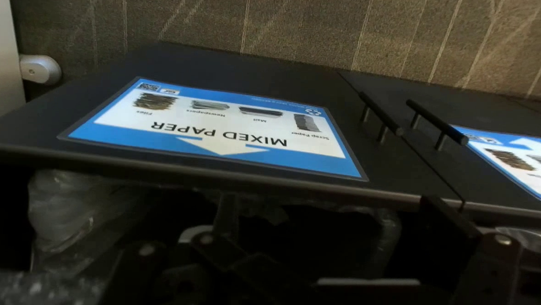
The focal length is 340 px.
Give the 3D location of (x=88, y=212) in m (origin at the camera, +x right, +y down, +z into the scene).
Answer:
(-0.202, 0.066, 0.369)

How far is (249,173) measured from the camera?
0.304 meters

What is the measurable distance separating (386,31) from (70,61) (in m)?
0.831

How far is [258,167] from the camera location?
1.034ft

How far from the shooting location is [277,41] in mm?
877

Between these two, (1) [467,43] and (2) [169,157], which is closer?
(2) [169,157]

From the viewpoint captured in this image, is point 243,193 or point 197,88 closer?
point 243,193

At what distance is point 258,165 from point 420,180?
0.172 metres

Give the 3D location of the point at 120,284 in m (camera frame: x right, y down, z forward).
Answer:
(-0.041, 0.036, 0.091)

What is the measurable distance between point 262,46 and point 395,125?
1.830 ft

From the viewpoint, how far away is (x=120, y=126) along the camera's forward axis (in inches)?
13.37

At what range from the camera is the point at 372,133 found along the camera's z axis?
1.489 ft

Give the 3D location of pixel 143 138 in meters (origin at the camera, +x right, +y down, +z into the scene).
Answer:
(-0.124, -0.013, 0.326)

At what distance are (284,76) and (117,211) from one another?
0.418m

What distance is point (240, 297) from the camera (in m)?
0.092

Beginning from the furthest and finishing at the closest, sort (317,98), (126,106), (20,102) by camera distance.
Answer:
(20,102) > (317,98) > (126,106)

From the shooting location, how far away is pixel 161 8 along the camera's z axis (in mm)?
832

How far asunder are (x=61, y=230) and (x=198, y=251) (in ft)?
1.042

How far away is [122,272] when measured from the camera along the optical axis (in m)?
0.096

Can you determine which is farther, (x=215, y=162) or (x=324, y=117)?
(x=324, y=117)

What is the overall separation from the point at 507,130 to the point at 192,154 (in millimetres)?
556

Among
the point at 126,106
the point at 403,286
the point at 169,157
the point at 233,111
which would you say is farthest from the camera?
the point at 233,111

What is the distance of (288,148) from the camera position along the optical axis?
36.2cm
